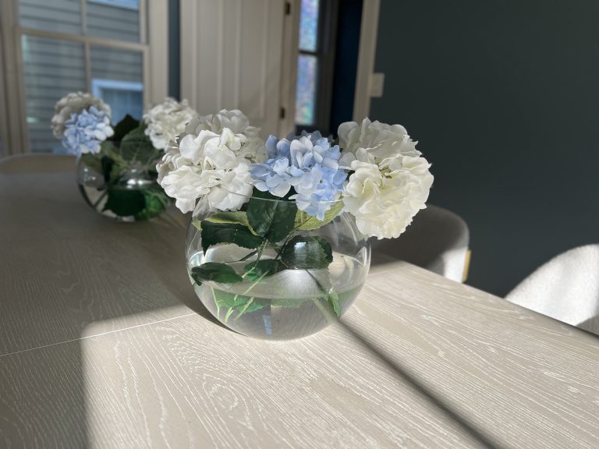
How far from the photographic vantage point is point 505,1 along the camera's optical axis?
2.08 meters

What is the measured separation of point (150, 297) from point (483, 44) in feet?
6.73

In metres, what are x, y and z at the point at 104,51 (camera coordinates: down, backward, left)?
(-1.10, -2.98, 1.23)

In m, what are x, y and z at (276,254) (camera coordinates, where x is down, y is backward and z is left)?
(0.03, -0.53, 0.03)

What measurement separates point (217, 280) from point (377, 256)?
50cm

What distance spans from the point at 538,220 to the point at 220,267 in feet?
6.05

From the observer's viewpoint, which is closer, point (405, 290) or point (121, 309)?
point (121, 309)

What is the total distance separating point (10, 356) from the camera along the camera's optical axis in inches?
20.9

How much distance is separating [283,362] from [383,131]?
0.29m

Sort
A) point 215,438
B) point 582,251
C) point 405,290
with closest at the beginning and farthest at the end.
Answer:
point 215,438, point 405,290, point 582,251

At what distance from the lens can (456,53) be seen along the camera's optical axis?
7.54 feet

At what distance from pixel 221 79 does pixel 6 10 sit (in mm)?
1293

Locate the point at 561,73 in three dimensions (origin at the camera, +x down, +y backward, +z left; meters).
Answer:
(-0.61, -1.91, -1.06)

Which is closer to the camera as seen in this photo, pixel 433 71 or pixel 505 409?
pixel 505 409

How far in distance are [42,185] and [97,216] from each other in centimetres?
49

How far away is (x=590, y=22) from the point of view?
5.94ft

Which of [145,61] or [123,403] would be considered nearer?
[123,403]

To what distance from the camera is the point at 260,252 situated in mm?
532

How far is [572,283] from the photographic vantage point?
102cm

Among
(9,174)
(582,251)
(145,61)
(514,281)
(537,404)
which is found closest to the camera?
(537,404)

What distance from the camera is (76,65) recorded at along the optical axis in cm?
293

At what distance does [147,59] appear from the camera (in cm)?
305

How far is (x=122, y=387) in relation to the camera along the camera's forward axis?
48 cm
